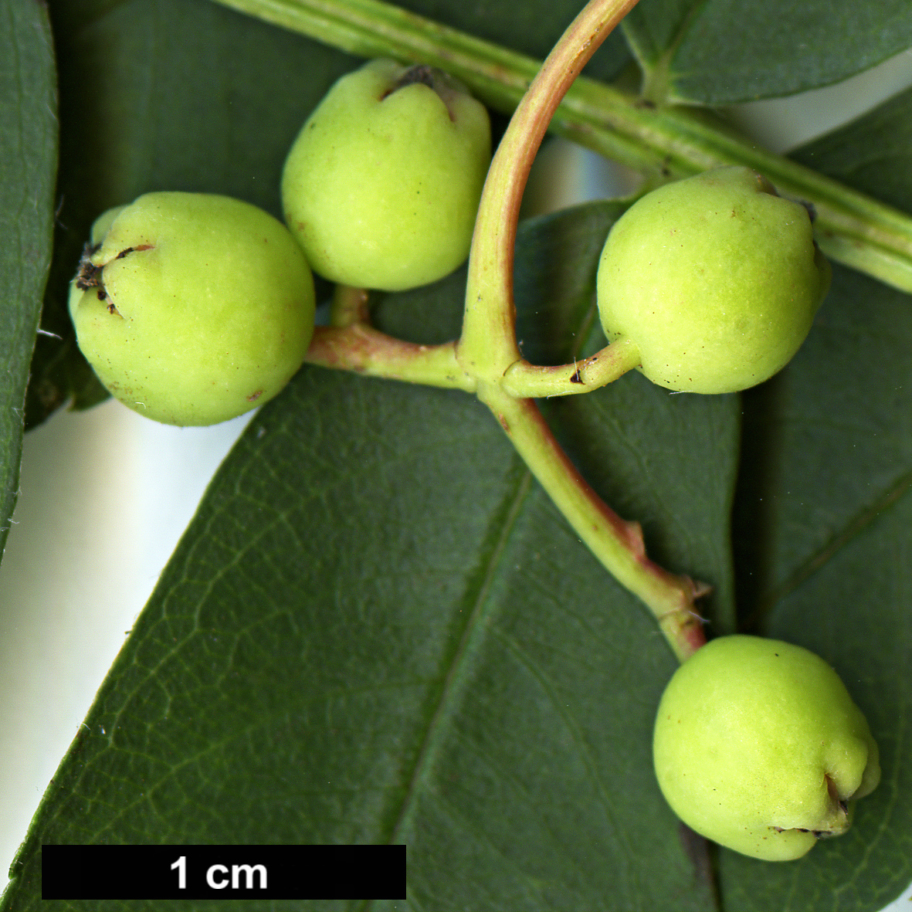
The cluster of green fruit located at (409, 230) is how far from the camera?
3.9 cm.

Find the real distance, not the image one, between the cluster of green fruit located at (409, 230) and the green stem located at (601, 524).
1.0 cm.

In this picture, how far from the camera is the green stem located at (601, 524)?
3.9 cm.

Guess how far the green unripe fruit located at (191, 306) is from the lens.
3.7 cm.

